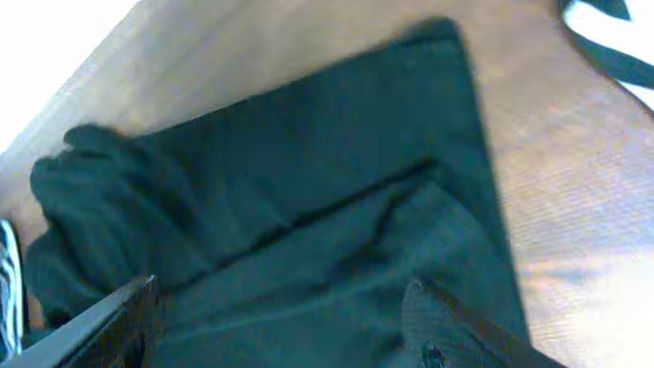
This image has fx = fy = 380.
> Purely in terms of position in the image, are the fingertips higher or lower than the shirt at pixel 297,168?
lower
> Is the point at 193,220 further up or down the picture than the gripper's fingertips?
up
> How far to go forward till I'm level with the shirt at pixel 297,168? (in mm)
roughly 227 mm
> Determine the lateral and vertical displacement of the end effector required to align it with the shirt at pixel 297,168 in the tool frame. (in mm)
right: 12 mm / down: 78 mm
